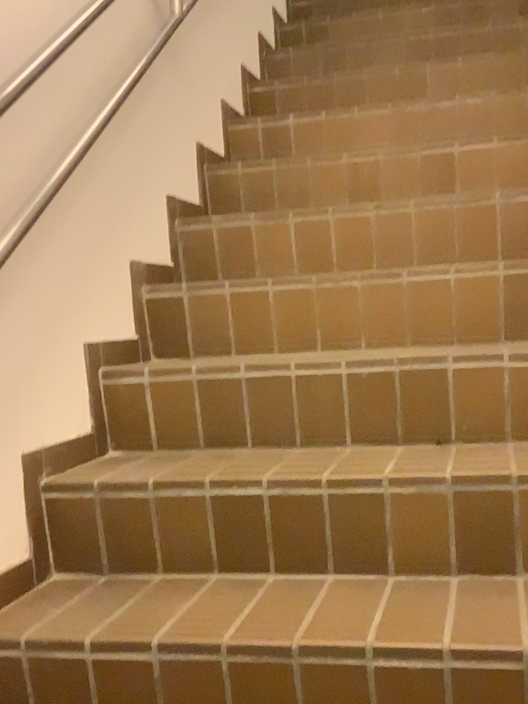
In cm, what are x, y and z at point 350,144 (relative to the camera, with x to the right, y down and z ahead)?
(27, -64, 274)

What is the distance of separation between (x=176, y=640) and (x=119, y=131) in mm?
1263

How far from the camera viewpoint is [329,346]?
195 cm

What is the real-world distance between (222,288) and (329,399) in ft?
1.63

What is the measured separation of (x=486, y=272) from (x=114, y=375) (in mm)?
885

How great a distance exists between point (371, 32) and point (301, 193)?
1394 mm

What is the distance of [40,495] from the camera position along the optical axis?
1.62 m

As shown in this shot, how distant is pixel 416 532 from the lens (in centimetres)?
146

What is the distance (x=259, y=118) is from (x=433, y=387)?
5.18 feet

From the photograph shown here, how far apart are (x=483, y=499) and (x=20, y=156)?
1036 mm

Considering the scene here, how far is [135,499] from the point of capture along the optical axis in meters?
1.59

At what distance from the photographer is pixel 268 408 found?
180cm

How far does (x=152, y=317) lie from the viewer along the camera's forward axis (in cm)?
213

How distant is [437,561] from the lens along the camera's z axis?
1452mm

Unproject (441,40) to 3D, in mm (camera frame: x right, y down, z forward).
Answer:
(677, -1185, 3384)

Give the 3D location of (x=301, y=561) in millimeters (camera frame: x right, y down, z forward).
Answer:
(64, 363, 1513)

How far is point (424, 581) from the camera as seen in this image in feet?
4.72

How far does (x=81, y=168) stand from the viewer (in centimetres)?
192
